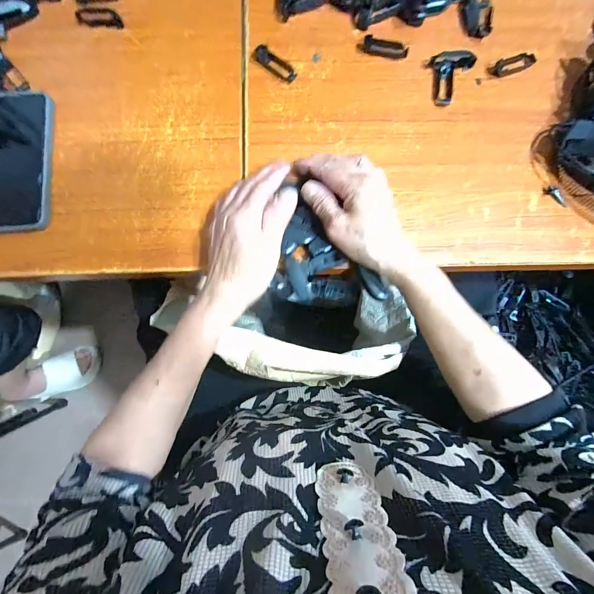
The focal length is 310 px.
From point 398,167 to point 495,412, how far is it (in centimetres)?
27.4

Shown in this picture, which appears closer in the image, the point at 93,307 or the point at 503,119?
the point at 503,119

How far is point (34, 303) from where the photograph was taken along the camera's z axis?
72.4cm

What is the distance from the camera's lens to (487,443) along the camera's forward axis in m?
0.286

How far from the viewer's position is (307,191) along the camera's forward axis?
0.315 m

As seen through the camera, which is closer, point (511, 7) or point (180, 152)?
point (180, 152)

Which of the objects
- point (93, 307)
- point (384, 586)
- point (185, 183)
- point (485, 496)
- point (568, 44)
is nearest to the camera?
point (384, 586)

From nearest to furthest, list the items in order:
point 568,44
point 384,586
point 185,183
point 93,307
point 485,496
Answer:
1. point 384,586
2. point 485,496
3. point 185,183
4. point 568,44
5. point 93,307

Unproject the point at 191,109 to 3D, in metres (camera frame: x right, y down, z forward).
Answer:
(-0.126, -0.224, 0.369)

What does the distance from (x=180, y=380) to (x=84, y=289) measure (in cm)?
77.1

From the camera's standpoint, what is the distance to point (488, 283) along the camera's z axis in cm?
40.5

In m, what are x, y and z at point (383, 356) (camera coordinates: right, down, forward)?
(0.101, 0.069, 0.361)

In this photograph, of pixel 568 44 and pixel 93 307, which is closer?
pixel 568 44

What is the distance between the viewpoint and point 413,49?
1.269ft

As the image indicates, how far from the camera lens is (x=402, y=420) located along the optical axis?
279 mm

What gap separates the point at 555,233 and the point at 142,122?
1.638 feet

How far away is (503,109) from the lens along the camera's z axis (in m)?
0.378

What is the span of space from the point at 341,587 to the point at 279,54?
1.608 ft

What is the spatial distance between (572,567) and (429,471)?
7.7cm

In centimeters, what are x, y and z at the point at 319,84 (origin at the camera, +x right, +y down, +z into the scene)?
(2.8, -26.0, 37.7)

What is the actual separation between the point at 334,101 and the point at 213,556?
44.6cm

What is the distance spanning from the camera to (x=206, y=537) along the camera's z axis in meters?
0.186

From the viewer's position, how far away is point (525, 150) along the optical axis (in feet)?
1.207
